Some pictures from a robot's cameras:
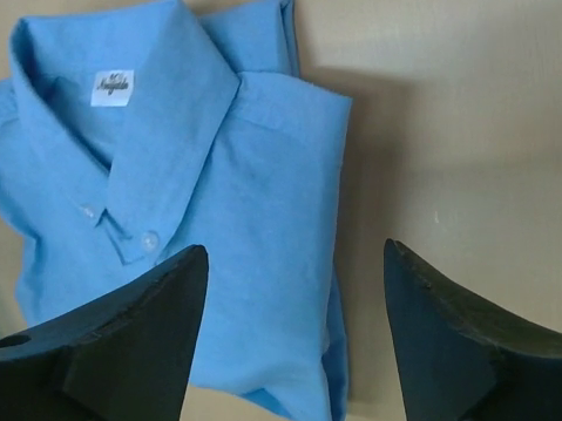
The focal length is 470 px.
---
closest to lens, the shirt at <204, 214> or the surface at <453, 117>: The surface at <453, 117>
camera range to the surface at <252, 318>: 247 millimeters
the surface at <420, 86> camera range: 197 millimeters
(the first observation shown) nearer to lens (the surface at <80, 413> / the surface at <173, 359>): The surface at <80, 413>
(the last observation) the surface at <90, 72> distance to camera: 275 millimeters
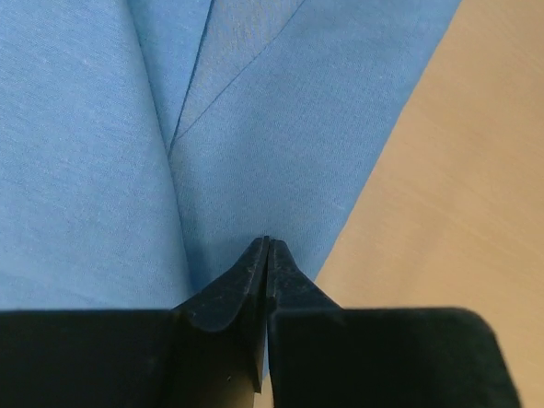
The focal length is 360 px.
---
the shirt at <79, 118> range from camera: 123 millimeters
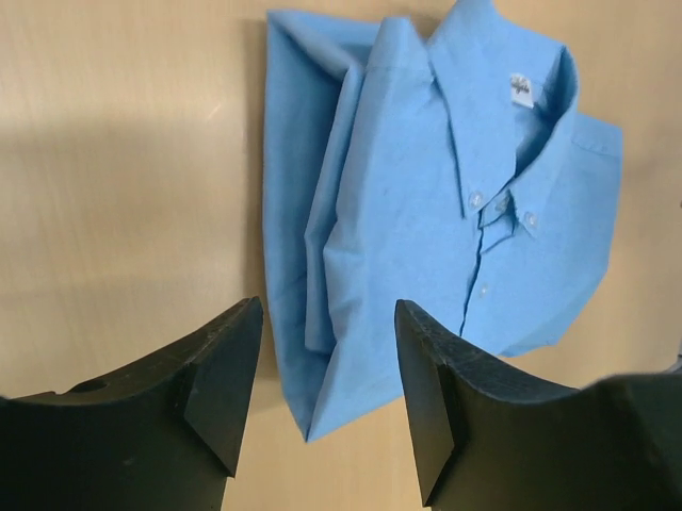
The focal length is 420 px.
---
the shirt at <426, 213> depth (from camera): 236 millimeters
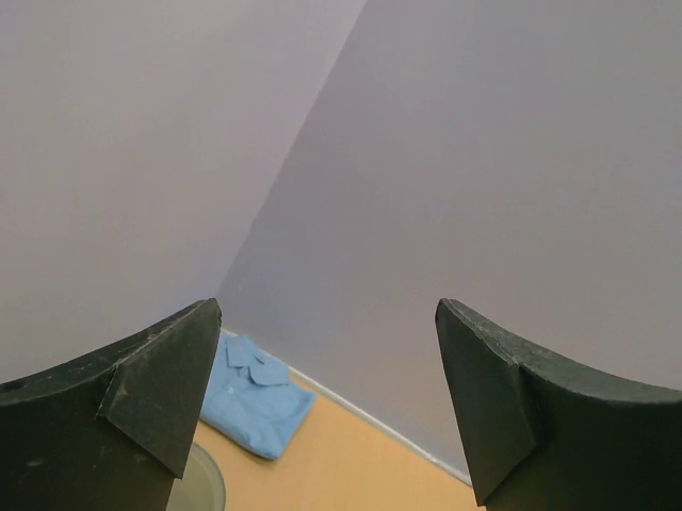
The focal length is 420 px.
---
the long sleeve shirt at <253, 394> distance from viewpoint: 815 millimeters
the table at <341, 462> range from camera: 784 millimeters
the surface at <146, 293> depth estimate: 581 millimeters
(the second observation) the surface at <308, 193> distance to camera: 143 millimeters
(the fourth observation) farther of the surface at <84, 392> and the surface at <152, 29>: The surface at <152, 29>
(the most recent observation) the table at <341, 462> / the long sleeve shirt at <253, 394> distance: 213 millimeters
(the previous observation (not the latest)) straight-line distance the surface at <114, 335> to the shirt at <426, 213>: 175 millimeters
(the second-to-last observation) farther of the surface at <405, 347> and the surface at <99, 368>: The surface at <99, 368>
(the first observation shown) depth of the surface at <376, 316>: 252 millimeters
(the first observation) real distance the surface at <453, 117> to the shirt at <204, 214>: 138 millimeters
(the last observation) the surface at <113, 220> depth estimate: 405 millimeters
